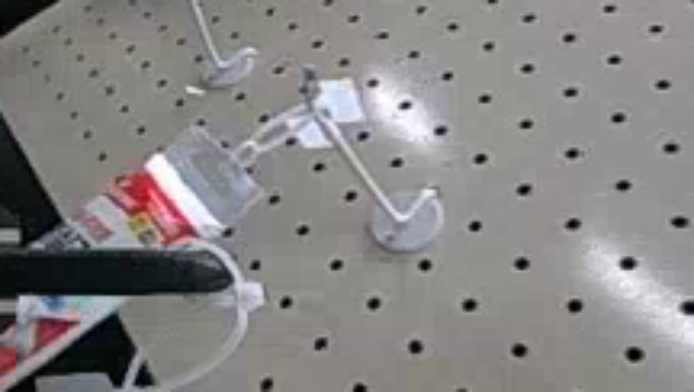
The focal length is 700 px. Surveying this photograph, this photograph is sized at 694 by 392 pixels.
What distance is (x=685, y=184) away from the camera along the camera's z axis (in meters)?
0.31

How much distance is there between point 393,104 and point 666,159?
5.39 inches

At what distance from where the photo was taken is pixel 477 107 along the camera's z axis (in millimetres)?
367

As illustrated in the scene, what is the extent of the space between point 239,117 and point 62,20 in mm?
226

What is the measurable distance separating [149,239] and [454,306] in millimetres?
132

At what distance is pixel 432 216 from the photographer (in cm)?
32.4

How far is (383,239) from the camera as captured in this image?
32.2 centimetres

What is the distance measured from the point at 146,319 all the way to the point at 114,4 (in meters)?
0.30

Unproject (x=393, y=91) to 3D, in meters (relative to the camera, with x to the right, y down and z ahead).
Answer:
(0.024, -0.056, 0.391)

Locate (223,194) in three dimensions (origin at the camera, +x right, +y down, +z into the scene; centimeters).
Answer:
(-4.4, 0.0, 24.4)

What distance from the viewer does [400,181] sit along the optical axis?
347mm

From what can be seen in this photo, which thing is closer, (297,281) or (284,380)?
(284,380)

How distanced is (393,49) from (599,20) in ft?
0.36

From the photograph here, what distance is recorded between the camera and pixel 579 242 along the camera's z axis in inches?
11.79

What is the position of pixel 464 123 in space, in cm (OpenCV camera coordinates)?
(5.8, -3.5, 36.1)

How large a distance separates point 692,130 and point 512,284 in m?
0.11

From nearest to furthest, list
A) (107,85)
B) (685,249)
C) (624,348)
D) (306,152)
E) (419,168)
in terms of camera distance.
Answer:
(624,348), (685,249), (419,168), (306,152), (107,85)

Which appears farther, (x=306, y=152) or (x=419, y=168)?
(x=306, y=152)

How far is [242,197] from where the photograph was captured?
24.0cm

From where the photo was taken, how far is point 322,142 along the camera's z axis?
362 mm

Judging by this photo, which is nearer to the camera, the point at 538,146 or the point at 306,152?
the point at 538,146

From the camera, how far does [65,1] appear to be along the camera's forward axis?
1.857 ft

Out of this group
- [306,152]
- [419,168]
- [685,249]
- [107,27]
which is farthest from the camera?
[107,27]
